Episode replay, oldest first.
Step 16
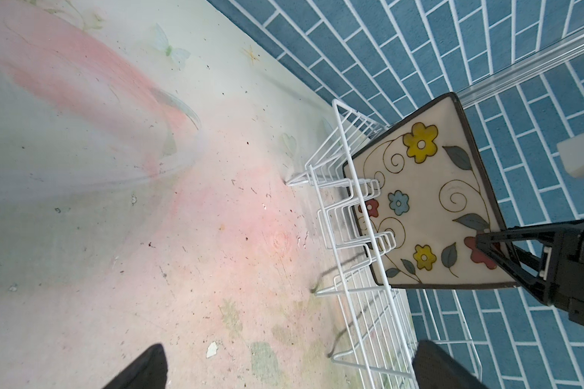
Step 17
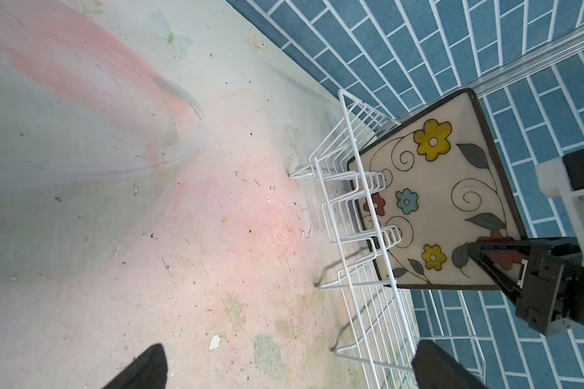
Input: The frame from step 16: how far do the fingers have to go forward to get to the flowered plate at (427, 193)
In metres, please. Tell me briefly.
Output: Roughly 0.257 meters ahead of the tips.
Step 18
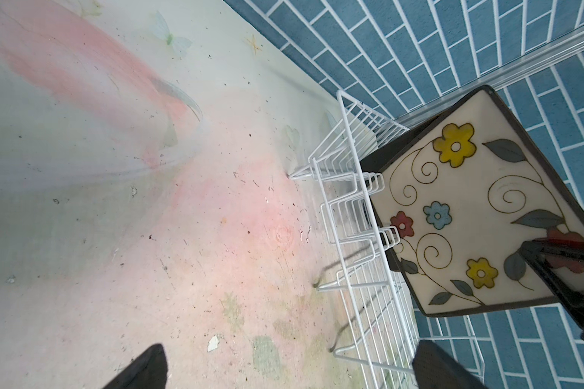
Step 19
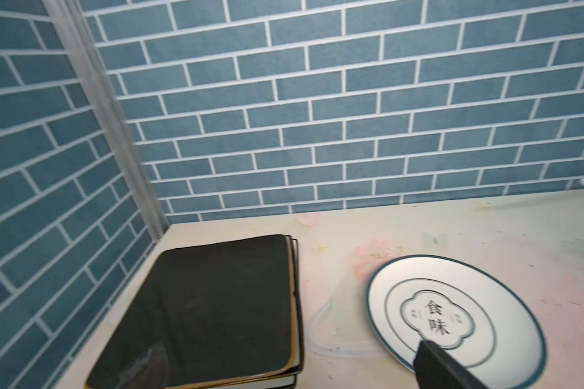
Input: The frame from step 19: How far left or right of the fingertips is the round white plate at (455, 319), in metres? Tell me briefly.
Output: Just about 0.206 meters to the right.
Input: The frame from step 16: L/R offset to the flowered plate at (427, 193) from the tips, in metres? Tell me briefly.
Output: Close to 0.194 meters to the right.
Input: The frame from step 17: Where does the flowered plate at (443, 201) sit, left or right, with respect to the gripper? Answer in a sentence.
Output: I'd say right.
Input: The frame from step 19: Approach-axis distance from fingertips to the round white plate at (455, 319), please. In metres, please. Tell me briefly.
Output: About 0.157 meters.
